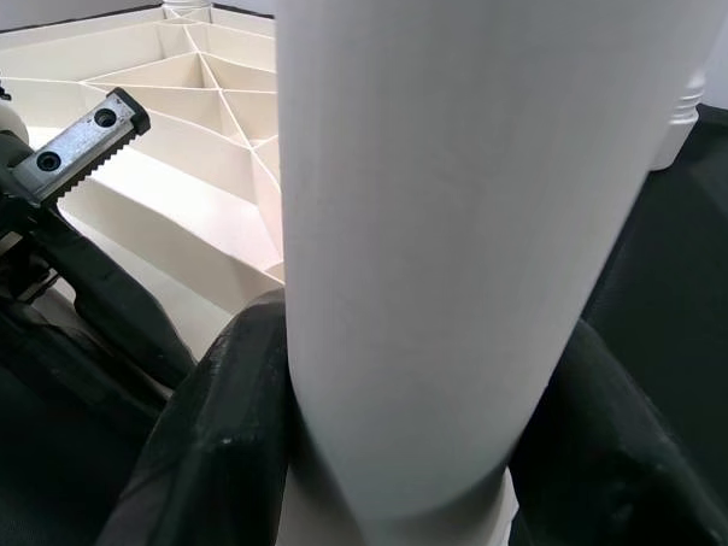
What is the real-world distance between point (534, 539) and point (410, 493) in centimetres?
1.8

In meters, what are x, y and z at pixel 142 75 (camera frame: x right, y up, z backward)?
(-0.164, 0.146, -0.353)

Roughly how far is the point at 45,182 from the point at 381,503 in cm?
12.2

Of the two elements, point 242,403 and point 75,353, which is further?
point 75,353

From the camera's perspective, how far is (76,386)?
129 millimetres

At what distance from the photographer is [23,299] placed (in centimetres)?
13.7

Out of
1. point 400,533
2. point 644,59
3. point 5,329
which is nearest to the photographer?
point 644,59

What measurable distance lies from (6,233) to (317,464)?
0.115 meters

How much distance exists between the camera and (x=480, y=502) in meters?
0.066

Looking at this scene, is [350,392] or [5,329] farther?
[5,329]

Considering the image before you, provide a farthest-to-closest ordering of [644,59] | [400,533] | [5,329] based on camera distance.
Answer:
[5,329], [400,533], [644,59]

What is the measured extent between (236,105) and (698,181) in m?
0.315

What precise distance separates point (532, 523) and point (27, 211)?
5.35 inches

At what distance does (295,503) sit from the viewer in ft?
0.235

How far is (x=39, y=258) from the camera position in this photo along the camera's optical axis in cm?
13.9

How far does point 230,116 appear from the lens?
0.304 metres

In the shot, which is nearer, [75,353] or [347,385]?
[347,385]

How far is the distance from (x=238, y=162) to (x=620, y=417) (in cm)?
24.2

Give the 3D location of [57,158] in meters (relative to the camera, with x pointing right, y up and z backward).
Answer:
(-0.083, 0.031, -0.129)

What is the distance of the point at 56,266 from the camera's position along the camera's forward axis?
0.130 metres

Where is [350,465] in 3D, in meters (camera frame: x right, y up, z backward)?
(-0.002, -0.024, -0.061)

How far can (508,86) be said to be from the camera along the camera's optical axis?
44mm

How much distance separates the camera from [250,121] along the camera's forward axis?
12.17 inches
